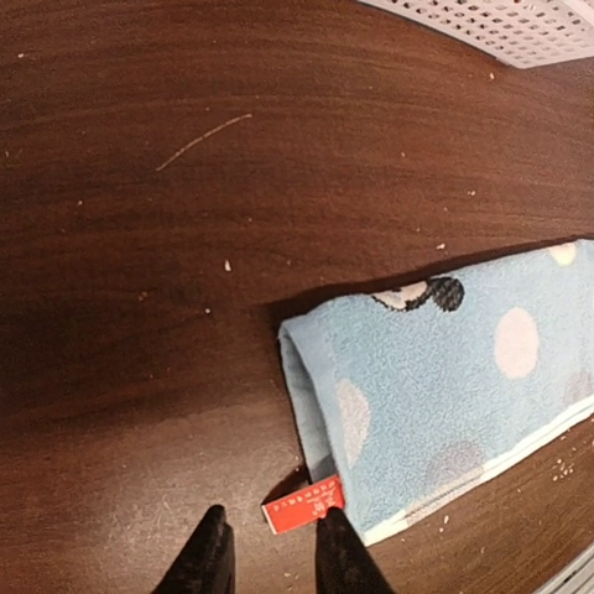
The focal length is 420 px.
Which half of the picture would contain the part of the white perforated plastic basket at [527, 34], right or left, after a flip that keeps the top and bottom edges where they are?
left
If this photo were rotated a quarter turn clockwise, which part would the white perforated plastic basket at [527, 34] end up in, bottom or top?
bottom
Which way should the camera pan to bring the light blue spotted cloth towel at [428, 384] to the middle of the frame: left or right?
right
